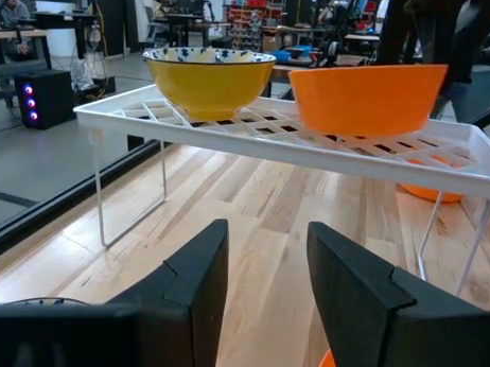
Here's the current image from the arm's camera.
**Jaw opening for the patterned bowl @ 211,80?**
9.9 cm

**Compare the depth of the plain orange bowl @ 369,101 and the patterned bowl @ 211,80. Which is farther?**
the patterned bowl

**What's the camera depth reading for the white rack?**
26.7 cm

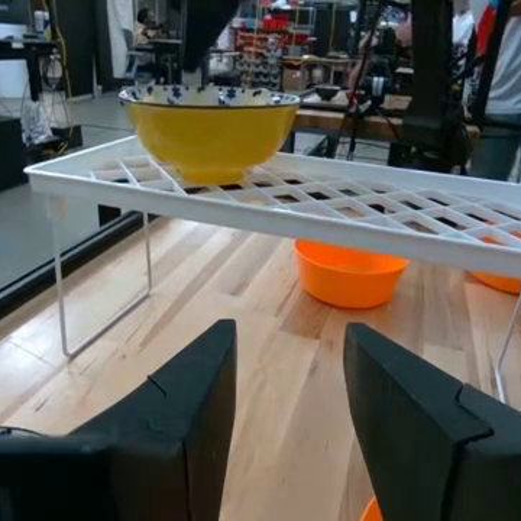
**Compare the depth of the plain orange bowl @ 348,275 and the white rack. Which is farther?**
the plain orange bowl

**What's the camera depth reading for the patterned bowl @ 213,129?**
27.8 cm

